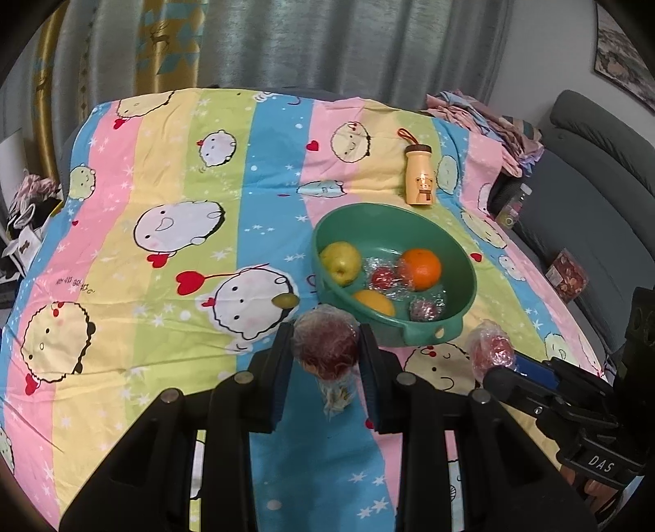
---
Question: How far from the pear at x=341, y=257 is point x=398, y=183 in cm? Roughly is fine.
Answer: 36 centimetres

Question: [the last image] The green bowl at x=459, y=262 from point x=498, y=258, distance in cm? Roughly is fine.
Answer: 27 centimetres

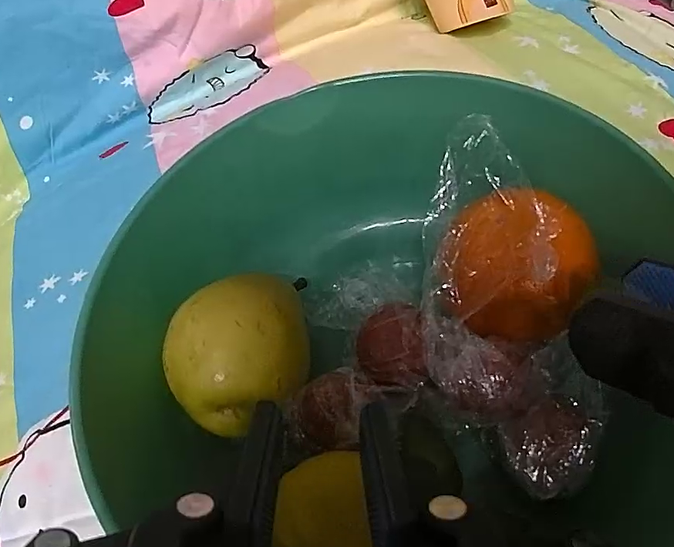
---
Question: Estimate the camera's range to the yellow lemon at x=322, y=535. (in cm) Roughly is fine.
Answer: 12 centimetres

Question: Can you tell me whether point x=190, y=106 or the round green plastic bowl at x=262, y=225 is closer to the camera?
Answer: The round green plastic bowl at x=262, y=225

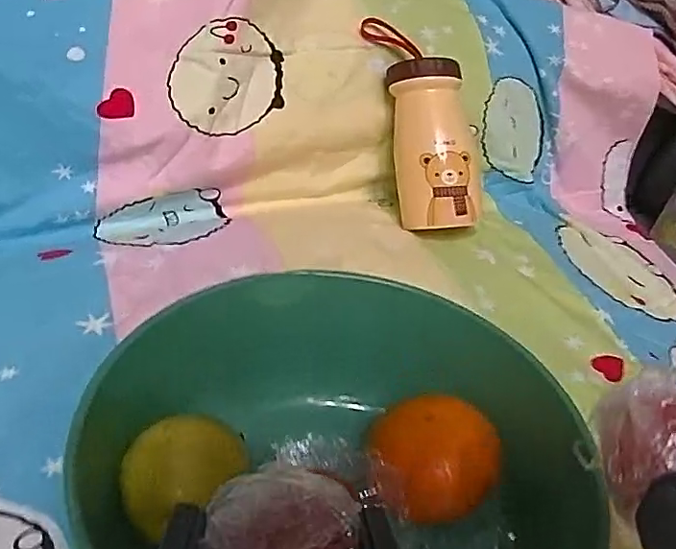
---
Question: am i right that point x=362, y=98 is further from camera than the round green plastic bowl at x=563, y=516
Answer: Yes

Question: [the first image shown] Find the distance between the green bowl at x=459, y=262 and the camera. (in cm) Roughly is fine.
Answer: 31 centimetres

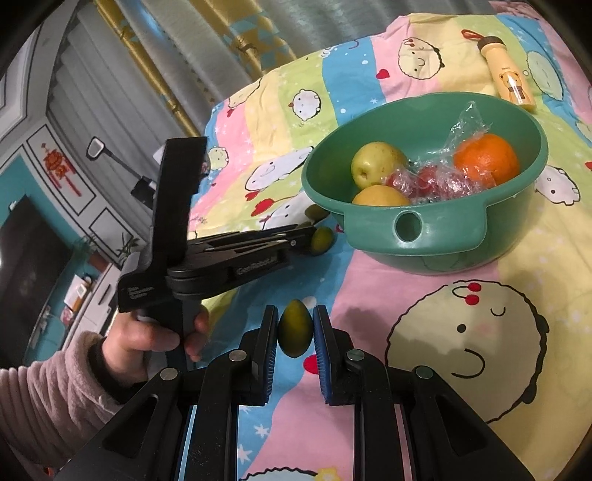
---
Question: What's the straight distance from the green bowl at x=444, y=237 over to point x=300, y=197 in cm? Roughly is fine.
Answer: 25 centimetres

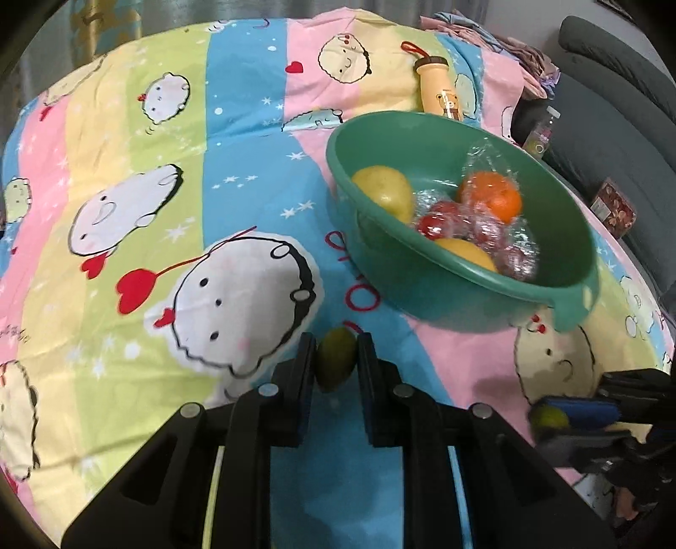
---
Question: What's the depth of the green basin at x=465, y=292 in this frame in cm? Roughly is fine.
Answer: 10 centimetres

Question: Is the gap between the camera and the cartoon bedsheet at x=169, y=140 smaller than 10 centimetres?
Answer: No

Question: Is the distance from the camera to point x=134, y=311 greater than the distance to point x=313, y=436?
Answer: Yes

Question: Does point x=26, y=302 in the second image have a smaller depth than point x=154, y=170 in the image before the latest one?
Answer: Yes

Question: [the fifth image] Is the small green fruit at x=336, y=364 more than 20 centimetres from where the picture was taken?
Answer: No

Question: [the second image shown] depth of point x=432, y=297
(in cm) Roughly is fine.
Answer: 16 centimetres

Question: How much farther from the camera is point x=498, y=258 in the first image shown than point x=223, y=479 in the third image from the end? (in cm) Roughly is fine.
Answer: 26 centimetres

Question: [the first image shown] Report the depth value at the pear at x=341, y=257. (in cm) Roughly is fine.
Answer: 30 centimetres

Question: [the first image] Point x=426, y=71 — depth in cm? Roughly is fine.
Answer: 81 centimetres

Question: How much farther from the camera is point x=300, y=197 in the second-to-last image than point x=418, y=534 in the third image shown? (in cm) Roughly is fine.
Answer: 7 centimetres

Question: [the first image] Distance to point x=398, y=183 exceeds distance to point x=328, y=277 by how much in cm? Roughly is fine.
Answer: 33 centimetres

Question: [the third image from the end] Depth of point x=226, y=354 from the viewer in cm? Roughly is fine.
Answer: 27 centimetres

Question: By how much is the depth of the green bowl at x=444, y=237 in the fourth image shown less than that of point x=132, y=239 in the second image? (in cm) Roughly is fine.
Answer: 8 centimetres

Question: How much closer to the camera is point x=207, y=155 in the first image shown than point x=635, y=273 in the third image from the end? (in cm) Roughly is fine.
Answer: 13 centimetres

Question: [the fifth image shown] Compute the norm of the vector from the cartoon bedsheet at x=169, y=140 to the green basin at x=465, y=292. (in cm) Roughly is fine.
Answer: 40 centimetres

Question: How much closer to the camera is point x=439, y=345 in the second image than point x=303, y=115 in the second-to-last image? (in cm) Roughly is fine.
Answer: 31 centimetres

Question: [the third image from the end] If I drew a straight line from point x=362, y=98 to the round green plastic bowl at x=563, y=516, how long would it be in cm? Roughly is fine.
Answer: 37 centimetres

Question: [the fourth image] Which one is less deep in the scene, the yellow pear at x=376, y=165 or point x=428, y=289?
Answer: Point x=428, y=289

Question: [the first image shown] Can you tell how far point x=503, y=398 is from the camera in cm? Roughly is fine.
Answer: 10 centimetres

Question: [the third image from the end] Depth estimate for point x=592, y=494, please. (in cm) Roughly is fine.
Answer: 20 centimetres

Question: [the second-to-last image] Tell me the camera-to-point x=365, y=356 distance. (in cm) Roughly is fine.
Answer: 7 centimetres

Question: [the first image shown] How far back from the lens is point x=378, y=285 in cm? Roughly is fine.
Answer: 31 centimetres

